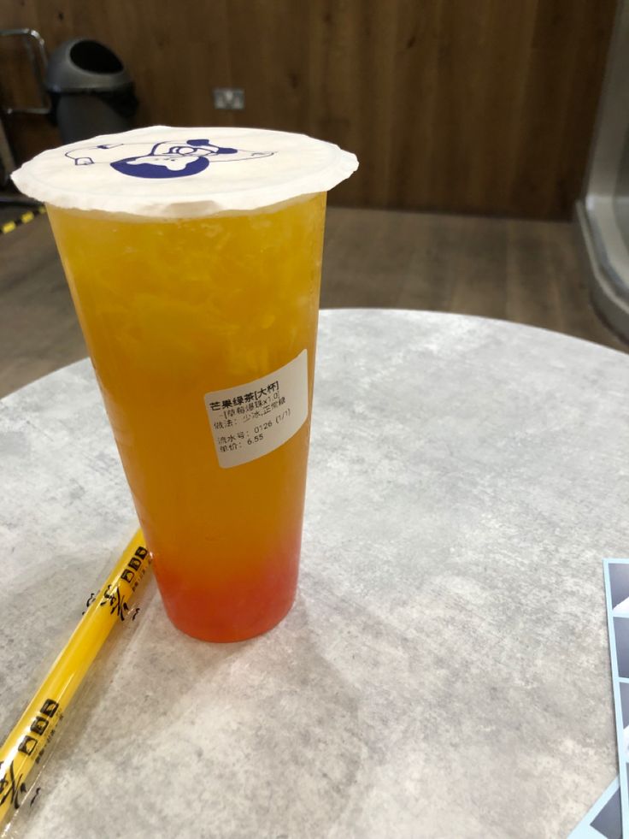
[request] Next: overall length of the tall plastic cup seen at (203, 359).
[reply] I make the tall plastic cup seen at (203, 359) about 17.1 cm.
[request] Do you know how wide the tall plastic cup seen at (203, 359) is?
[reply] Close to 7.4 cm.
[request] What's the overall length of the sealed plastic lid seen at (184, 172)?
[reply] Roughly 10.9 cm.
